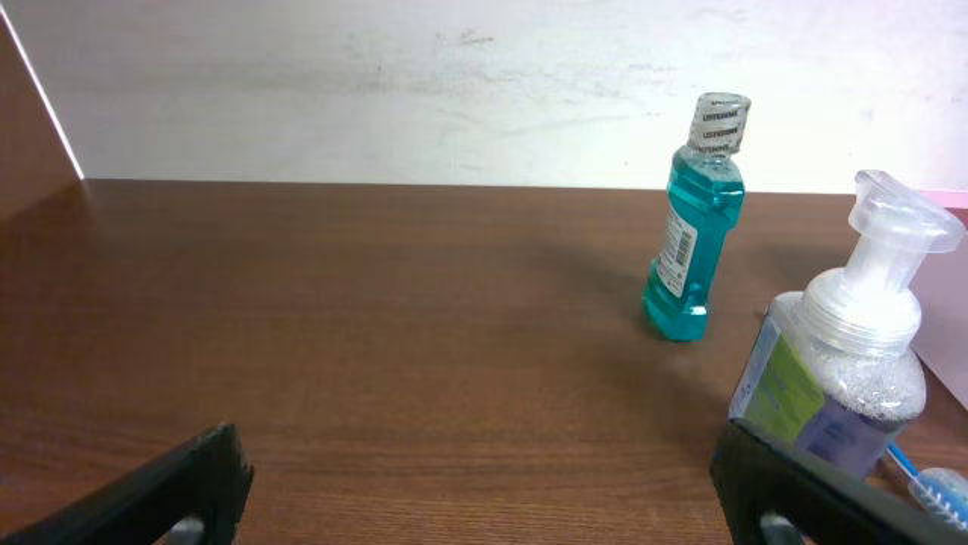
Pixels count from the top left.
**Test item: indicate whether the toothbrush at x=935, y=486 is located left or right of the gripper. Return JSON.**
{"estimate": "right"}

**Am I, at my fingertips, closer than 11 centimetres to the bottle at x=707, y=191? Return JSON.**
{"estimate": false}

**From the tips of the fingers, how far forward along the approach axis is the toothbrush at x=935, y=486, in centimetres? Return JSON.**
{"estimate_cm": 11.5}

